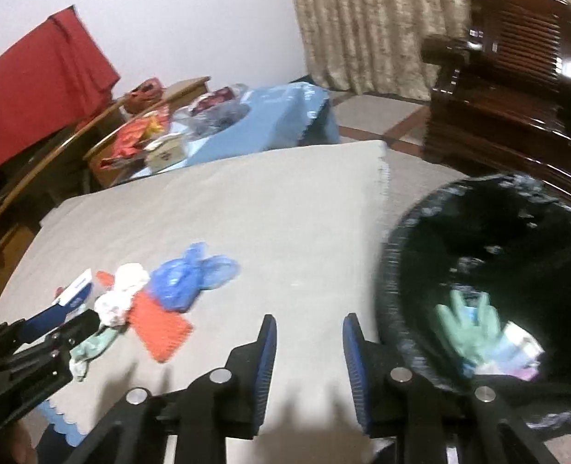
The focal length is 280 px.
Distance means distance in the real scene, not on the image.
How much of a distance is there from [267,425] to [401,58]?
2.288m

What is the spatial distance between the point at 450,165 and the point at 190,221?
1230mm

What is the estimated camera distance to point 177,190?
2.016 ft

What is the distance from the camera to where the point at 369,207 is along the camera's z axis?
15.98 inches

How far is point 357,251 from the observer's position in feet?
1.139

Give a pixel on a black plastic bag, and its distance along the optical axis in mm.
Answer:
(513, 304), 311 mm

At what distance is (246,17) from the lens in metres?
1.785

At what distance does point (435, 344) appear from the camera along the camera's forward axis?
26.1 centimetres

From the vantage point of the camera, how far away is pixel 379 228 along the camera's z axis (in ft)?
1.236

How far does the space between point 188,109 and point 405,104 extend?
5.400 ft

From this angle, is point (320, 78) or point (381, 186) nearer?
point (381, 186)

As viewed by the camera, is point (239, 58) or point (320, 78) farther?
point (320, 78)

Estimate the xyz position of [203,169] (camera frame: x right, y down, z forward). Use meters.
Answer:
(-0.196, -0.149, 0.645)

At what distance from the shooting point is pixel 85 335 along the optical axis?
0.525ft

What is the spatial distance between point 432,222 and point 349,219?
117 mm

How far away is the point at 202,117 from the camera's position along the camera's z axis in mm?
764

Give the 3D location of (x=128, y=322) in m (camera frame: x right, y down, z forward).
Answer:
(-0.244, 0.132, 0.371)
